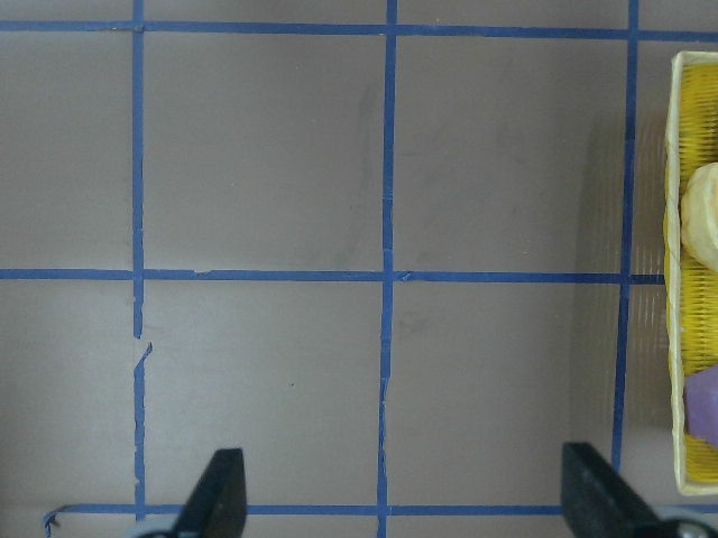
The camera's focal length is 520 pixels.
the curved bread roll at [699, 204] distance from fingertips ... 43.9 cm.
